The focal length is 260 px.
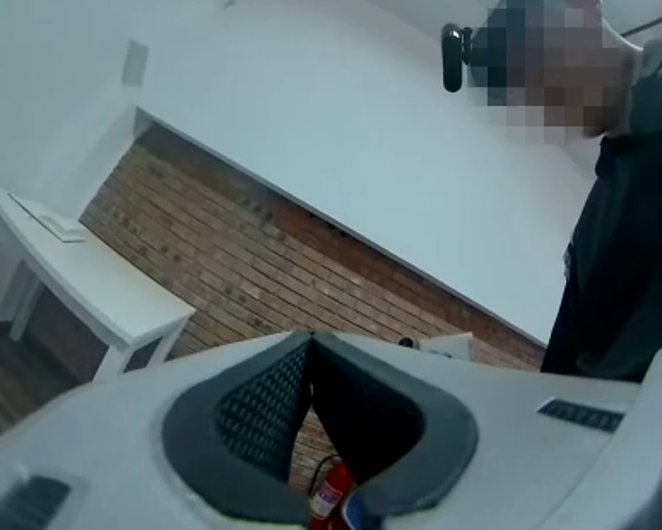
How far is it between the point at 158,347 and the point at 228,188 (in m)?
0.811

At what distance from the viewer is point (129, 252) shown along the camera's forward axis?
3.421 ft

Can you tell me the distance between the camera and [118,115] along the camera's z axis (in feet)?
2.838

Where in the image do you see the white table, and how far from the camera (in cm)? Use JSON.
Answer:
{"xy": [112, 293], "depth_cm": 63.4}

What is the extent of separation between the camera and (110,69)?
0.737 m

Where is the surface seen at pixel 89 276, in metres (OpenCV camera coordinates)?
(-0.726, 0.075, 0.613)

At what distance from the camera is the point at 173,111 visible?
0.977 meters

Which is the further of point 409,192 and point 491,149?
point 491,149

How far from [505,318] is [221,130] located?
1.875 m

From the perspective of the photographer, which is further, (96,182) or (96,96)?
(96,182)

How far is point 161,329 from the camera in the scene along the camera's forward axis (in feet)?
2.346

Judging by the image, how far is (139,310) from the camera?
0.684 m

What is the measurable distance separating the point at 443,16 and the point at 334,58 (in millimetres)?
1014

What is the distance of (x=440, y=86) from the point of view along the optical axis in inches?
55.97

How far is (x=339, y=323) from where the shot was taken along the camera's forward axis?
1308 millimetres

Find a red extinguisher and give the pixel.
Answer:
(325, 498)

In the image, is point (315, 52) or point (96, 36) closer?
point (96, 36)

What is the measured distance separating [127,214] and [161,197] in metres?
0.198

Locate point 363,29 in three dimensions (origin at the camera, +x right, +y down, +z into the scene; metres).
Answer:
(0.263, -1.574, 1.293)
